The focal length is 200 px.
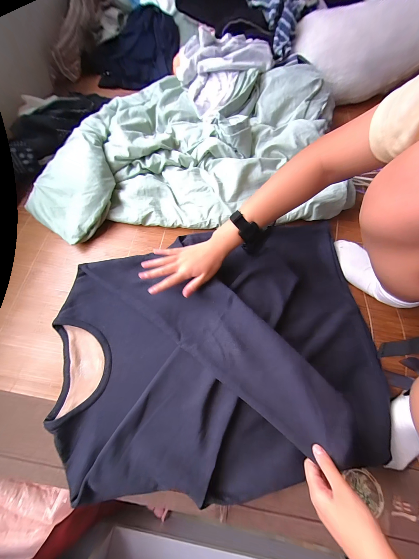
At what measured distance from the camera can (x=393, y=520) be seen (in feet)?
1.181

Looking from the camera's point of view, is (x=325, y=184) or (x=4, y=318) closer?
(x=325, y=184)

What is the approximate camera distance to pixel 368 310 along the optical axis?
49.2 centimetres

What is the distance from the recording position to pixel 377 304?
497mm

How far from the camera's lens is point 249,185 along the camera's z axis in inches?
19.68

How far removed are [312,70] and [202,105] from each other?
30.8 centimetres

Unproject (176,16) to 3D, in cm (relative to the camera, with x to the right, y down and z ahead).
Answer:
(-11.2, -90.1, 70.0)

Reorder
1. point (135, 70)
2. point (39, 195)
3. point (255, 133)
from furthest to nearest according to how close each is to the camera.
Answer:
point (135, 70)
point (255, 133)
point (39, 195)

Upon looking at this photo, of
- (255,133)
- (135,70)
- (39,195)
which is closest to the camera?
(39,195)

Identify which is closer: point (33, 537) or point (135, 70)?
point (33, 537)

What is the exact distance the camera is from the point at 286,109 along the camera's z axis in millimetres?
540

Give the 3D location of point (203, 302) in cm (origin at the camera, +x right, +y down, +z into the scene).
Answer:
(-1.2, 4.7, 42.9)

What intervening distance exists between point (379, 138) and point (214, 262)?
0.280m

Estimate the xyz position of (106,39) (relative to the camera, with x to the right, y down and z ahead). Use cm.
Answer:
(-39.2, -91.5, 77.9)

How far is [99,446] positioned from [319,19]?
115.3cm

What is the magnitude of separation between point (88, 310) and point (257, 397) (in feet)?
1.253

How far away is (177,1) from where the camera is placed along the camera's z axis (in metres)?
0.680

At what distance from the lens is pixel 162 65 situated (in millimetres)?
729

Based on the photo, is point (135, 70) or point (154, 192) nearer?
point (154, 192)

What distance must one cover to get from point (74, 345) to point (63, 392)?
0.088m

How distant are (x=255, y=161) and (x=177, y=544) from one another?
3.819ft

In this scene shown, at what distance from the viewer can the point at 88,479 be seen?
344mm

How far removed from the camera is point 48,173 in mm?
500
